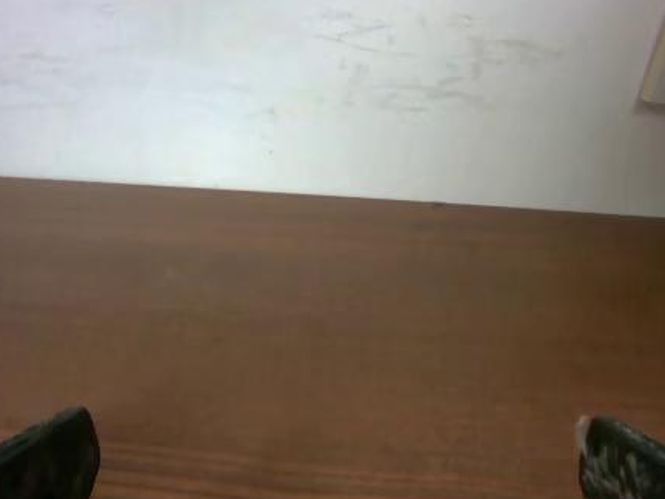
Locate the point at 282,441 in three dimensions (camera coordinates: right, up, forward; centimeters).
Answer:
(-3.0, -11.6, 30.1)

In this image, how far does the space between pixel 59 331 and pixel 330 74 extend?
1.240 ft

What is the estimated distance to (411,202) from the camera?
2.062 ft

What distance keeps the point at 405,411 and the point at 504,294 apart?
0.589 ft

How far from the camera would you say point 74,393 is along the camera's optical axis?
1.079 ft

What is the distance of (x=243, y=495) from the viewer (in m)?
0.27

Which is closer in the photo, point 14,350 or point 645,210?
point 14,350

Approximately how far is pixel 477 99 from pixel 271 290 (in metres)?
0.33

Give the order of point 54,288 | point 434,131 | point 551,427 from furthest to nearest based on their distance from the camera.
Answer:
point 434,131
point 54,288
point 551,427

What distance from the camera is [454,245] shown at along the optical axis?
0.53 metres

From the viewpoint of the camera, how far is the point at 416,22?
21.11 inches

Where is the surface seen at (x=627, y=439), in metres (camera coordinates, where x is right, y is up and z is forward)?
(0.049, -0.032, 0.081)

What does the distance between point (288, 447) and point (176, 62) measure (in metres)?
0.45

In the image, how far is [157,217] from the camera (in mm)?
561

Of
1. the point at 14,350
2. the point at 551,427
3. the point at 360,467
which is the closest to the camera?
the point at 360,467

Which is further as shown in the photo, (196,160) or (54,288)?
(196,160)

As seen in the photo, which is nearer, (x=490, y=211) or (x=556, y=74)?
(x=556, y=74)

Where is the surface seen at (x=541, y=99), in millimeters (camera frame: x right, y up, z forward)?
(240, 173, 568)

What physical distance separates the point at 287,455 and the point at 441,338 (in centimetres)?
16.0

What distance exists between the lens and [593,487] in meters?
0.09

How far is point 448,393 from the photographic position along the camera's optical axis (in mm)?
342

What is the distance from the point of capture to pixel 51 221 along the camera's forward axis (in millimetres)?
542

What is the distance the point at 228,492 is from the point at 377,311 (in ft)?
0.64
